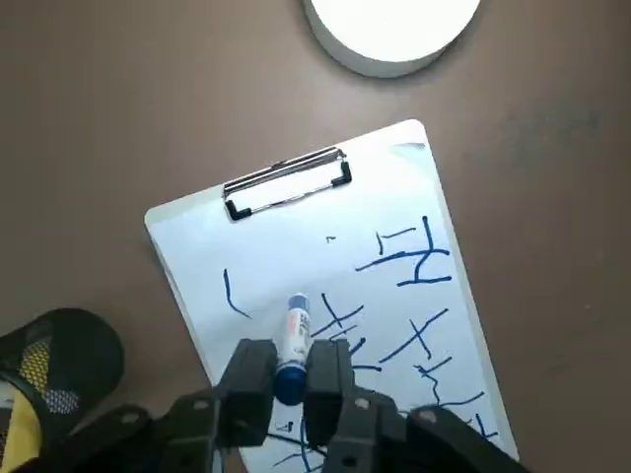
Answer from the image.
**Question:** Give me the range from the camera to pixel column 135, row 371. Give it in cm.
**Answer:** 30.5 cm.

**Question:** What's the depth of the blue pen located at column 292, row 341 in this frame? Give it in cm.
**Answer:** It's about 15.1 cm away.

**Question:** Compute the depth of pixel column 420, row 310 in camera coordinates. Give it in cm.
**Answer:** It's 30.4 cm away.

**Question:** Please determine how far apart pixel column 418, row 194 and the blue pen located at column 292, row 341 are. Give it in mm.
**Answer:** Somewhere around 181 mm.

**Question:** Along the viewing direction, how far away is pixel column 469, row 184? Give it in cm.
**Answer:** Close to 29.4 cm.

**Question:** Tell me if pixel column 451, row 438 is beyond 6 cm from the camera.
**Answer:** Yes

